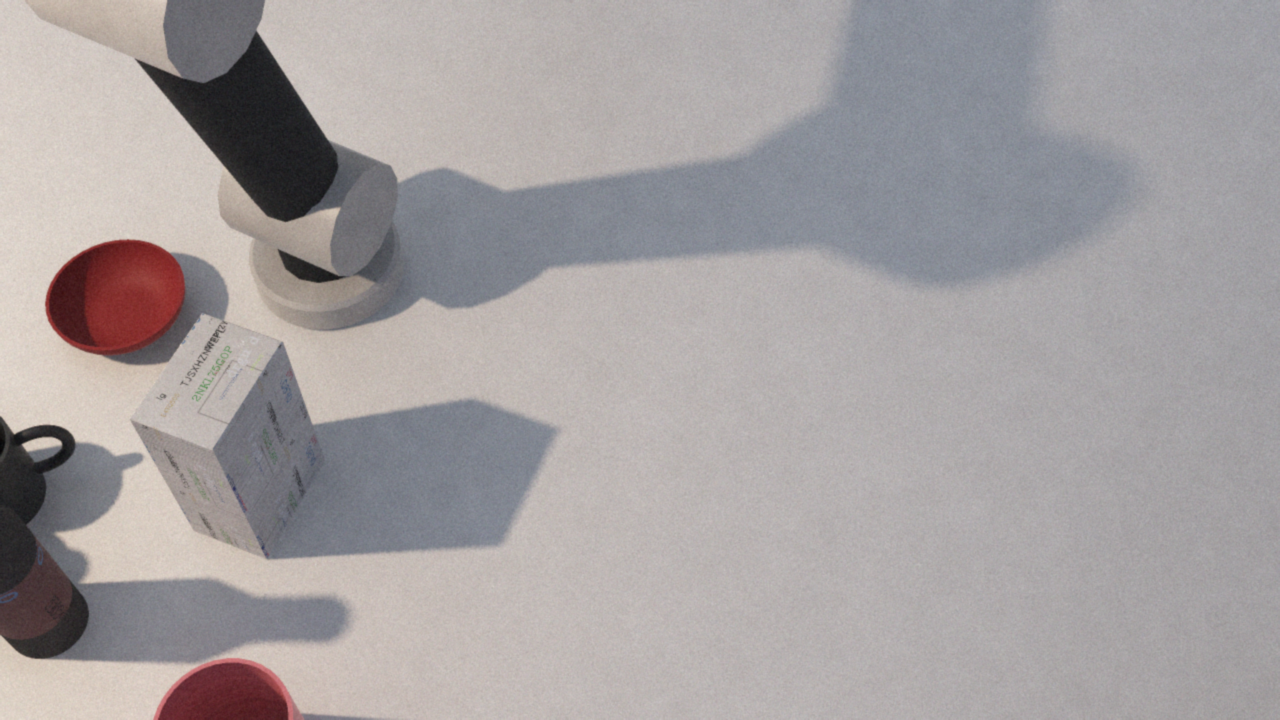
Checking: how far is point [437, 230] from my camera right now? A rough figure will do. Around 4 feet
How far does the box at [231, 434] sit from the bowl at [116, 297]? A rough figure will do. Around 1 foot
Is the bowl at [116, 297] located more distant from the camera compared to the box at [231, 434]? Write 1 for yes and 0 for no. 1
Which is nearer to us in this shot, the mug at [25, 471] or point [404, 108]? The mug at [25, 471]
